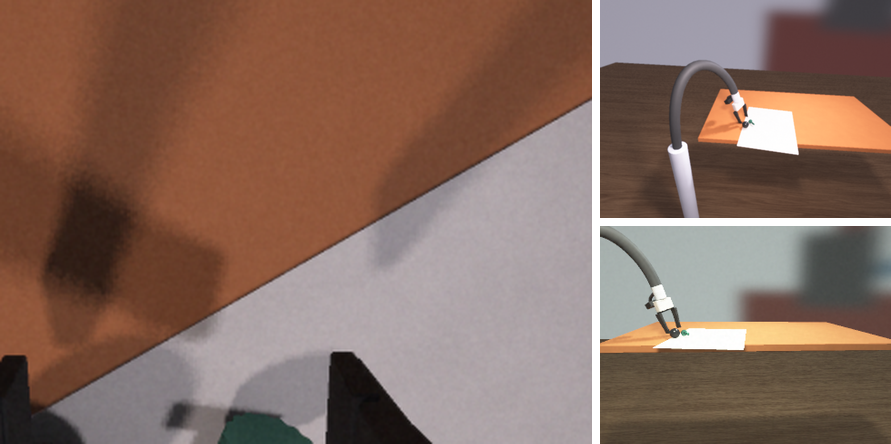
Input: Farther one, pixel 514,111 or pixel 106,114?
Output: pixel 514,111
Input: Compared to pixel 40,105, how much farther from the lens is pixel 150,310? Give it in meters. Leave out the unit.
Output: 0.030
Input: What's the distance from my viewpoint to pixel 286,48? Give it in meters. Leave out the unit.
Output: 0.135
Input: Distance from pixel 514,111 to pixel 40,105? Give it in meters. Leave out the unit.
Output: 0.114
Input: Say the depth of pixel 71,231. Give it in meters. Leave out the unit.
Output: 0.132
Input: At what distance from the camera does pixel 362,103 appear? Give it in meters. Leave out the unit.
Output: 0.149
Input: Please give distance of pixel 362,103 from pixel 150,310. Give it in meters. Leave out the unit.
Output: 0.070
